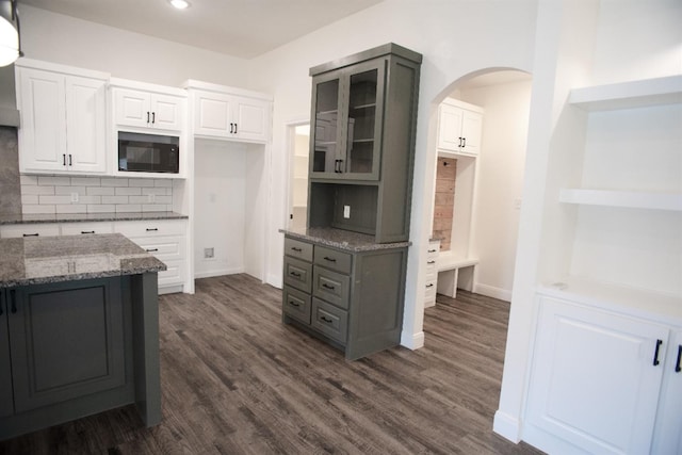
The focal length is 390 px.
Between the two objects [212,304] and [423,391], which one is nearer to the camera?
[423,391]

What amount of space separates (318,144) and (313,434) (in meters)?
2.49

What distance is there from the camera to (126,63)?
4617 millimetres

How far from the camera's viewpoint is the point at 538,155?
2.12 metres

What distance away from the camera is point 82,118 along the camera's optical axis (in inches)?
158

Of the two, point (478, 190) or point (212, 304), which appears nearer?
point (212, 304)

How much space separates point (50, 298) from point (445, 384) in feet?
8.43

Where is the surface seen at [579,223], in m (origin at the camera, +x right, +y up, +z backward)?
(1.43, 0.03, -2.33)

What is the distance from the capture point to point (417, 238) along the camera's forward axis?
3348mm

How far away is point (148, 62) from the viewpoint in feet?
15.6

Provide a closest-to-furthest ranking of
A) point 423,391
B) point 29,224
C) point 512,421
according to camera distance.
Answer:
point 512,421 < point 423,391 < point 29,224

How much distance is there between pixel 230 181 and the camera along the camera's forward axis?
18.0ft

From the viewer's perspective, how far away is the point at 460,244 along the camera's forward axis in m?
5.31

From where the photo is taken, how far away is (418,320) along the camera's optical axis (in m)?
3.44

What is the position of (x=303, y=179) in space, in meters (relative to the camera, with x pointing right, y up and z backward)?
(-0.55, 0.70, -5.67)

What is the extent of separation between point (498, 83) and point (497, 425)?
4.15 m

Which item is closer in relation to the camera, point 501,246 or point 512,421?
point 512,421

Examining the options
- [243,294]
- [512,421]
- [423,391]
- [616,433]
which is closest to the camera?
[616,433]

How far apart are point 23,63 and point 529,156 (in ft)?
14.7

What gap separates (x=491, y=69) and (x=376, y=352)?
7.88 ft

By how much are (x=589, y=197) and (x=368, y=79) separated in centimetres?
191

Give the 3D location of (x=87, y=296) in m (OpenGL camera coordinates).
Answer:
(-1.43, -0.39, -2.20)

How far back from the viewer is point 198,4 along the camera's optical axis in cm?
375
